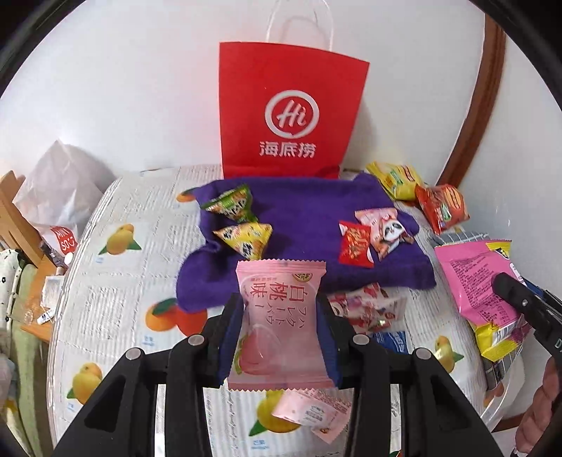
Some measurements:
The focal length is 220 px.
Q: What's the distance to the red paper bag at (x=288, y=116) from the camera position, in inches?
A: Roughly 11.5 in from the viewpoint.
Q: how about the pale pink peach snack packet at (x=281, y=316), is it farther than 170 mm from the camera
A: no
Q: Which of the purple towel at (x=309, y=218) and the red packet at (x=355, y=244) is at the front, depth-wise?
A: It looks like the red packet is nearer.
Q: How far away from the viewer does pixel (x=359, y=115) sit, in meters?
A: About 0.409 m.
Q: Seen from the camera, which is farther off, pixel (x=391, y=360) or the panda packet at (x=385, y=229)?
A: The panda packet at (x=385, y=229), by depth.
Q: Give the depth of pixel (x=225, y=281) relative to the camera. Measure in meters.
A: Looks like 0.239 m.
